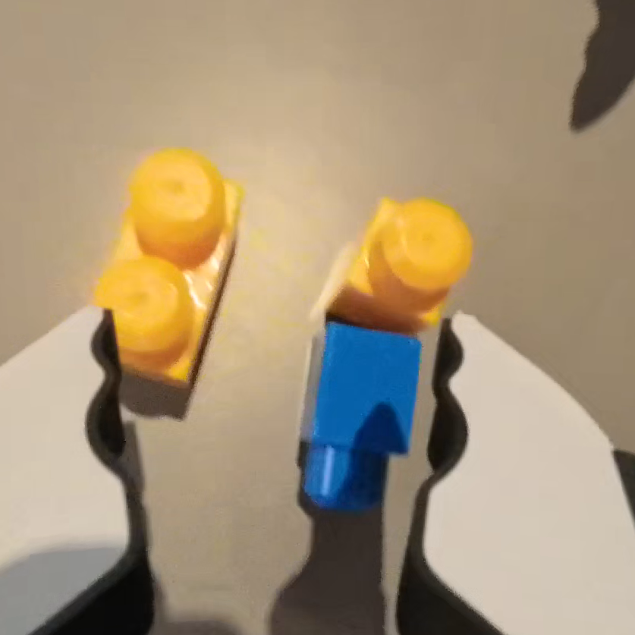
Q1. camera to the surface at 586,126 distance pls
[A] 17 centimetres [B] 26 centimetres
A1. B

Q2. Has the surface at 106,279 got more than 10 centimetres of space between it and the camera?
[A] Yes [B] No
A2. A

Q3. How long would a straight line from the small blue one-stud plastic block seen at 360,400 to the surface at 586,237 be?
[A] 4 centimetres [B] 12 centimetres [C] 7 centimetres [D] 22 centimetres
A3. B

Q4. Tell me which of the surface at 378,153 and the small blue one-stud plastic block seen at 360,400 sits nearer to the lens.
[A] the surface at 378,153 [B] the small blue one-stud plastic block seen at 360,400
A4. B

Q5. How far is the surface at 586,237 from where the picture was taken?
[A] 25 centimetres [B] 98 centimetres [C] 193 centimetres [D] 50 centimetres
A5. A

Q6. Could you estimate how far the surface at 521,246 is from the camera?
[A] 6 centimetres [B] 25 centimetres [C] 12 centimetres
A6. B

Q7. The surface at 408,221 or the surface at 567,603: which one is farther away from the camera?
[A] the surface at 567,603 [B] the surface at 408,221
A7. B

